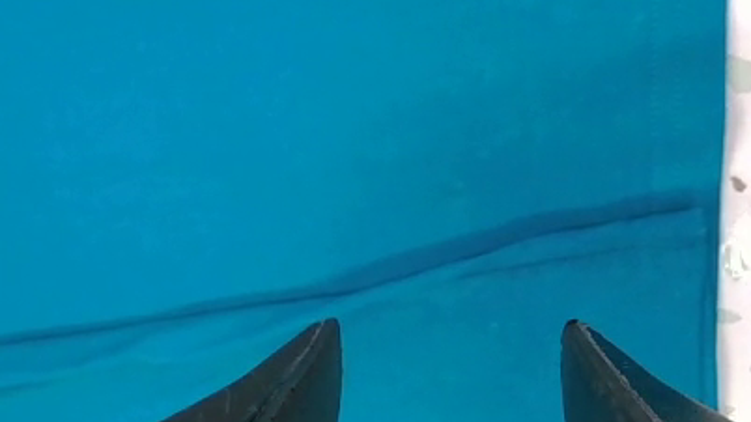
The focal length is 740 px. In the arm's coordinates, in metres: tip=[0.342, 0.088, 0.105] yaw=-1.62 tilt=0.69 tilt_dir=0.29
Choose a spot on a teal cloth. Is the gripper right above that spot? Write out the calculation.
Teal cloth: at (226, 77)
Spot straight below the gripper: (529, 242)
Offset right in the image ~ -0.105 m
Offset up in the image ~ 0.052 m
Image right, in the arm's axes = (cos(yaw), sin(yaw)) = (cos(-1.62), sin(-1.62)) = (-0.049, -0.999)
Image up, in the arm's axes = (-sin(yaw), cos(yaw)) = (0.999, -0.049)
Move = offset right * image right + offset up * image up = -0.105 * (-0.049, -0.999) + 0.052 * (0.999, -0.049) = (0.057, 0.102) m
Target = tip + move = (0.342, 0.088) + (0.057, 0.102) = (0.399, 0.190) m
Distance to move = sqrt(0.057**2 + 0.102**2) = 0.117 m
Lined up (within 0.02 m)? 0.117 >= 0.02, so no
